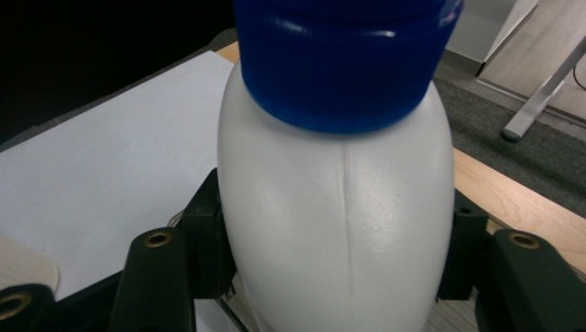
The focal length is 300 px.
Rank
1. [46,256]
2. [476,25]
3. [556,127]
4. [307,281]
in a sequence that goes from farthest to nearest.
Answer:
[476,25], [556,127], [46,256], [307,281]

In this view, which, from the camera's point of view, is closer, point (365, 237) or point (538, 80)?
point (365, 237)

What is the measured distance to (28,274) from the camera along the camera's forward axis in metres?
0.22

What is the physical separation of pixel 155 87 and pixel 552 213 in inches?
18.64

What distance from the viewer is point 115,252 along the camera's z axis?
257 mm

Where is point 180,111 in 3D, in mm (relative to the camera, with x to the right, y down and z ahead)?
(-137, -66, 367)

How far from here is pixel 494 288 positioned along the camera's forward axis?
0.216 feet

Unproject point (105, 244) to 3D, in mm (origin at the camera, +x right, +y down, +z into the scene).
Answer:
(-164, 69, 262)

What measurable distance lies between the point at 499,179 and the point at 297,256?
0.34 metres

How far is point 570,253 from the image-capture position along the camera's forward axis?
0.27 metres

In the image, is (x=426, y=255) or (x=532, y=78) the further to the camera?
(x=532, y=78)

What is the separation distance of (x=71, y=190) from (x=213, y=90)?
0.637ft

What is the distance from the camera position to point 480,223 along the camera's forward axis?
7.3 centimetres

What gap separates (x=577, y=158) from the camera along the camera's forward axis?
110.1cm

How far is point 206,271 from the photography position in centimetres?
7.5

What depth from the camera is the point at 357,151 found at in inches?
2.58

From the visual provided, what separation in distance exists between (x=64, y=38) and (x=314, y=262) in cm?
146.6
